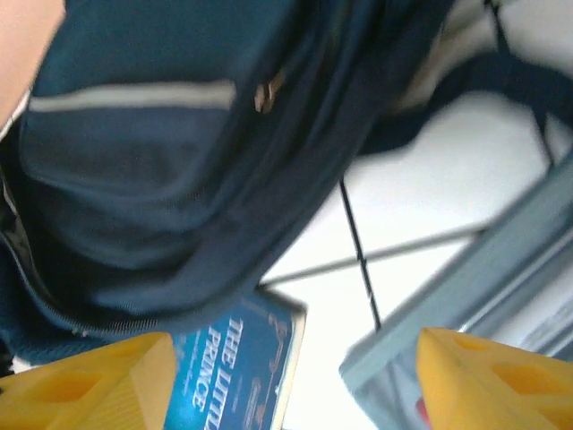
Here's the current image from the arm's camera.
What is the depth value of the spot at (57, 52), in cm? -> Estimated at 27.2 cm.
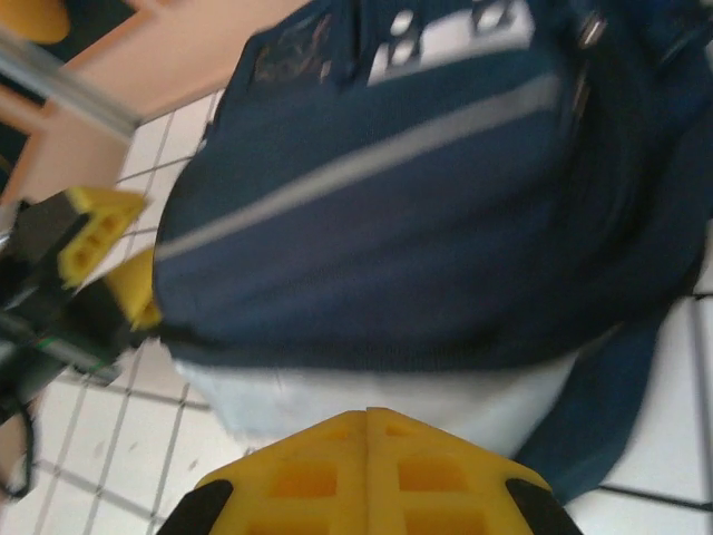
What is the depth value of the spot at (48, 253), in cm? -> Estimated at 21.7 cm.
